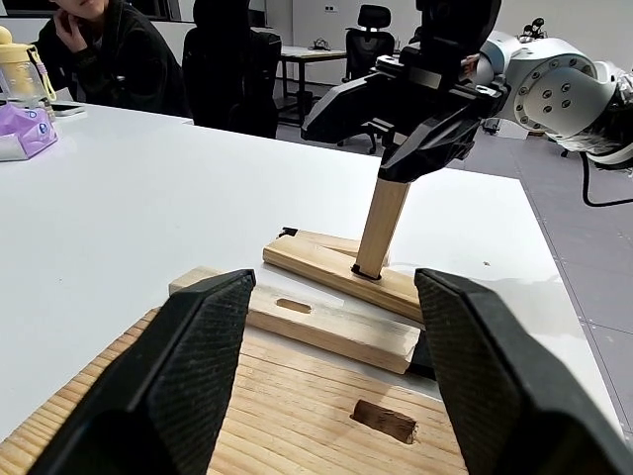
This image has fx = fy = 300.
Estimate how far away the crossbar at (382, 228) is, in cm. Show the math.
True span ≈ 2.6 cm
Edges: (365, 223), (393, 232)
Span in the image = sqrt((393 - 365)^2 + (232 - 223)^2) = 29 px
Depth = focal length * true span / span in the image = 300 * 2.6 / 29 = 26.9 cm
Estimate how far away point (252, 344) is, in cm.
21.7
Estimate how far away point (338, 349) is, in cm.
23.7
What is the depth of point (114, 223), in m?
0.369
